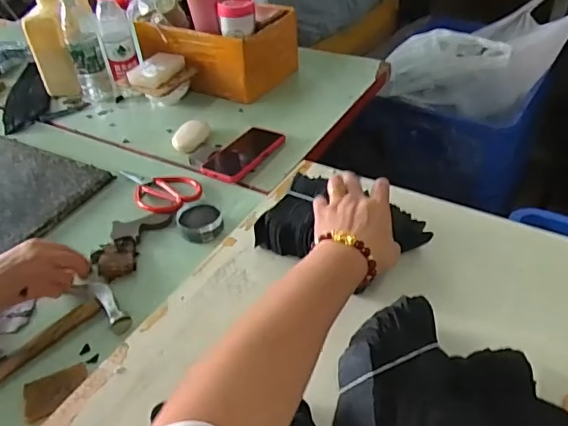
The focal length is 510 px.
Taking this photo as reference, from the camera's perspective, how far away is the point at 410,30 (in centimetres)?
185.3

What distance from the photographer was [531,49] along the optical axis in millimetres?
1420

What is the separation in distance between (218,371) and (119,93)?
931 millimetres

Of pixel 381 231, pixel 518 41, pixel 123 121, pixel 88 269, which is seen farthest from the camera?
pixel 518 41

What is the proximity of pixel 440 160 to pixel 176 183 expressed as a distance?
74.8 cm

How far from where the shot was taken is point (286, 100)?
42.15 inches

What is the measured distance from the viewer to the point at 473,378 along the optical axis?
40.4cm

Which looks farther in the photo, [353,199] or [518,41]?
[518,41]

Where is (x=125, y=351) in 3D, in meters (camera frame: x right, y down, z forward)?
(-0.168, 0.147, 0.536)

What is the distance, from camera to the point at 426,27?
179.7cm

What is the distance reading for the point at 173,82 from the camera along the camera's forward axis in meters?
1.013

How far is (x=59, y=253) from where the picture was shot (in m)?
0.660

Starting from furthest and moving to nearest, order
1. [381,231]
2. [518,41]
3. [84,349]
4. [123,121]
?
[518,41], [123,121], [84,349], [381,231]

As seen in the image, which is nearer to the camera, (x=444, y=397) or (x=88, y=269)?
(x=444, y=397)

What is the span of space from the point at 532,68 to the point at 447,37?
347 millimetres

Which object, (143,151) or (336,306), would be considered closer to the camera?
(336,306)

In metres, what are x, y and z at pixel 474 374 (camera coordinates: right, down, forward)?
(0.152, 0.128, 0.408)

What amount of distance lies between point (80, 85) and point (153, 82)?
0.655ft

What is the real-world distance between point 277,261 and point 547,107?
4.474 feet

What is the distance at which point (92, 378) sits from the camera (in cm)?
51.8

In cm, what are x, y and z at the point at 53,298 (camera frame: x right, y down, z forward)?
(-30.3, 11.3, 66.1)

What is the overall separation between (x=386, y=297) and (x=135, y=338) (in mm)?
280

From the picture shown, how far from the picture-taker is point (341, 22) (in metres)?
1.407
